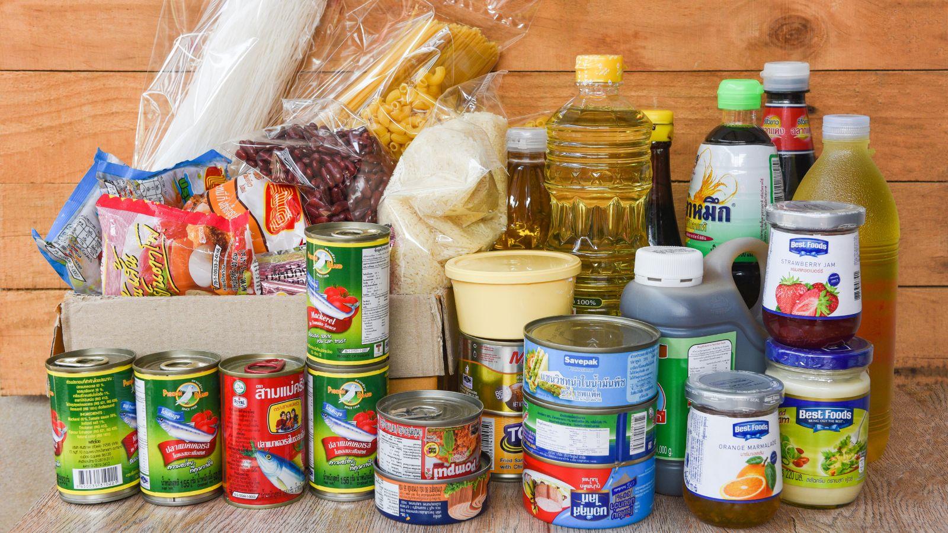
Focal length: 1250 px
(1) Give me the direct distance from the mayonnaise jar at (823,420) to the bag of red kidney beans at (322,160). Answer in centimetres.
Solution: 39.6 centimetres.
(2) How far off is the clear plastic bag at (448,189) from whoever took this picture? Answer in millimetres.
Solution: 878 millimetres.
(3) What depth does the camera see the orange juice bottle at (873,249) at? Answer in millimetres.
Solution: 864 millimetres.
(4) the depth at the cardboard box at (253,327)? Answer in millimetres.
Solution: 863 millimetres.
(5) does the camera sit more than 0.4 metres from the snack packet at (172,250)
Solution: Yes.
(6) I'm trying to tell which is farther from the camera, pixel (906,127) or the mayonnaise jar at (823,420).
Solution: Pixel (906,127).
